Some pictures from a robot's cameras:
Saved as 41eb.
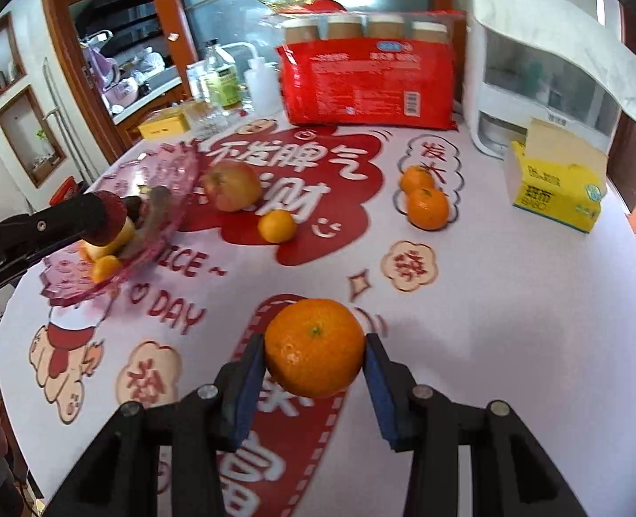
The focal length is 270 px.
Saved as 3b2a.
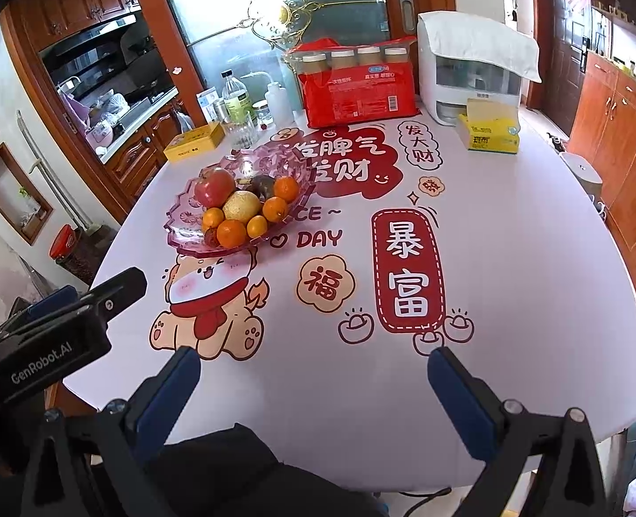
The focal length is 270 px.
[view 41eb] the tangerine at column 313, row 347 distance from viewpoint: 10.1cm.
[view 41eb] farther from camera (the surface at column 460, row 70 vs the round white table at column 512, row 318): The surface at column 460, row 70.
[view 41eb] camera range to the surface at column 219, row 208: 29.2cm.
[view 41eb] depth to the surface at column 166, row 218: 27.8cm.
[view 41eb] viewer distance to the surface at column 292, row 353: 10.1cm.
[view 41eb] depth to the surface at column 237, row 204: 28.9cm.
